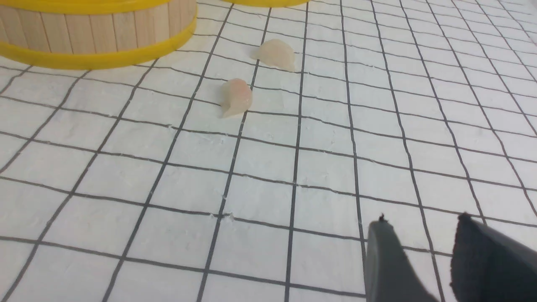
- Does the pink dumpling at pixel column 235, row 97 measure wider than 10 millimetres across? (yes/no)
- yes
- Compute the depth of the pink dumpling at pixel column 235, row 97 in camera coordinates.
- around 0.345 metres
